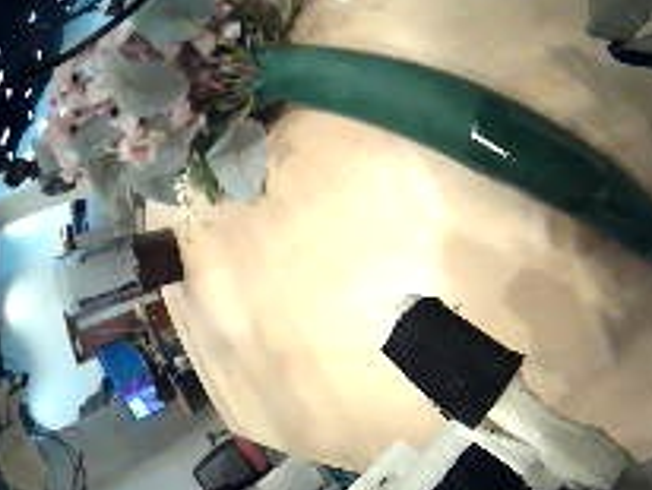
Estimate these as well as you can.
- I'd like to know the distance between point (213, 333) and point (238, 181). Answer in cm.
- Best guess: 34.1 centimeters.
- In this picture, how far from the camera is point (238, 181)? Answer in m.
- 0.216 meters from the camera.
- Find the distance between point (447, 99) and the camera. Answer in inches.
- 2.9 inches from the camera.
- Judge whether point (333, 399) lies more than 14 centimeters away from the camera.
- yes
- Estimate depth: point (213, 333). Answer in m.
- It's 0.428 meters away.
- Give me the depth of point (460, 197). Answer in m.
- Depth: 0.112 meters.
